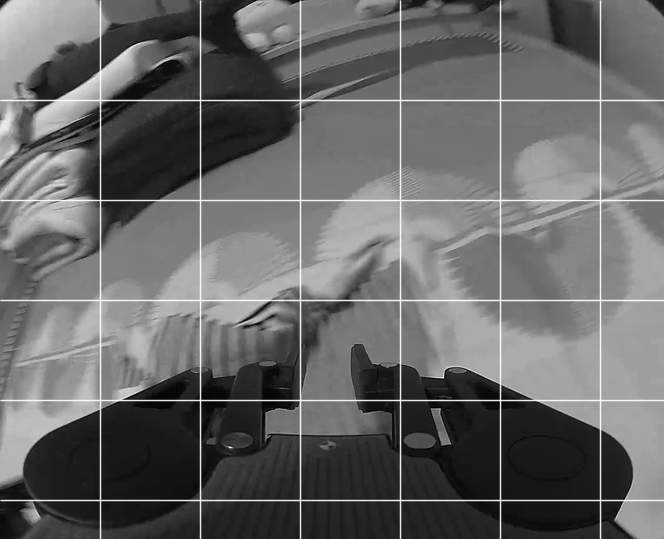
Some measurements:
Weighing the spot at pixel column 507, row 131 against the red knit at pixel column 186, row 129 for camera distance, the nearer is the spot at pixel column 507, row 131.
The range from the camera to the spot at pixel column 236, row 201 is 55.9 centimeters.
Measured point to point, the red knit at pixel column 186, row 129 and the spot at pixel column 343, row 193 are 43.6 centimeters apart.
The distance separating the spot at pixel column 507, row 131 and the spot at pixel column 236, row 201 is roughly 50.4 centimeters.
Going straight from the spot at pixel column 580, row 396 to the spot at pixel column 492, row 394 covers 22.7 centimeters.
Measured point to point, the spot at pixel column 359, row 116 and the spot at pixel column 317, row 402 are 56.2 centimeters apart.
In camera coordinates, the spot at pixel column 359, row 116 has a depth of 59.4 centimeters.
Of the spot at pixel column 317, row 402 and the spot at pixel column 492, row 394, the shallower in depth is the spot at pixel column 492, row 394.
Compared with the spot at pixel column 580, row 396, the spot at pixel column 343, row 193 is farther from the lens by 26.6 centimeters.
